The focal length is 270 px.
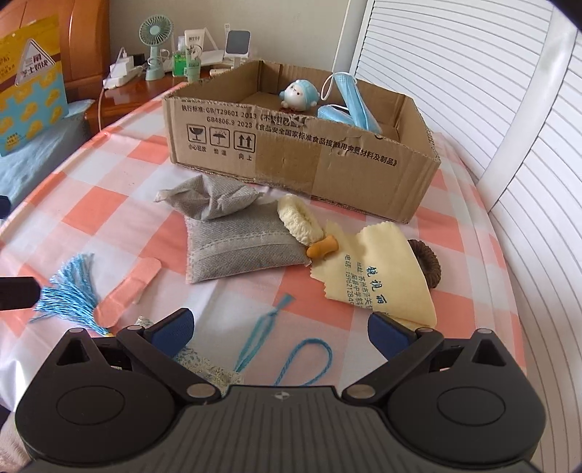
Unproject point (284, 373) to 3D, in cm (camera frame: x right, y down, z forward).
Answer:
(0.2, 7.4, 15.1)

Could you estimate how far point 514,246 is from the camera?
287mm

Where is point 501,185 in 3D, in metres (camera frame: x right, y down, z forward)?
(0.333, -0.098, 0.302)

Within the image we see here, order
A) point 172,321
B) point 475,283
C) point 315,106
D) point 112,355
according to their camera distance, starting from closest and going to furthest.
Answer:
1. point 112,355
2. point 172,321
3. point 475,283
4. point 315,106

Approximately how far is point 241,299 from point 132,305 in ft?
0.250

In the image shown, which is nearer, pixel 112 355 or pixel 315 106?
pixel 112 355

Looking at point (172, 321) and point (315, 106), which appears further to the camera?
point (315, 106)

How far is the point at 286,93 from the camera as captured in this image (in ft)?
1.110

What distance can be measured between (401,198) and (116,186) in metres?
0.277

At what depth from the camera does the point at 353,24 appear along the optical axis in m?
0.699

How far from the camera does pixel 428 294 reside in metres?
0.174

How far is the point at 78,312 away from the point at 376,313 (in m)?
0.192

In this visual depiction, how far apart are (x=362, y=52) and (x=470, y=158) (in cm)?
63.5

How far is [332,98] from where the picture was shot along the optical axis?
382 mm

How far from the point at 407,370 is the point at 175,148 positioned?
0.271 meters

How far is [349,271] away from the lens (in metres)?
0.196

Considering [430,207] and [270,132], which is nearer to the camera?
[270,132]

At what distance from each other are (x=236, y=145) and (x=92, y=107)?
1.918 ft

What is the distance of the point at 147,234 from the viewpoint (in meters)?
0.205

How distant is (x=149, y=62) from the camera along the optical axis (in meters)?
0.592

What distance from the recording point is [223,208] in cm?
19.1

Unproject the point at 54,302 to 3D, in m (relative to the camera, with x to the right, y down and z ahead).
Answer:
(-0.171, 0.040, 0.147)

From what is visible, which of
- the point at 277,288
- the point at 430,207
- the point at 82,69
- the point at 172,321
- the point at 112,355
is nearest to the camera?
the point at 112,355
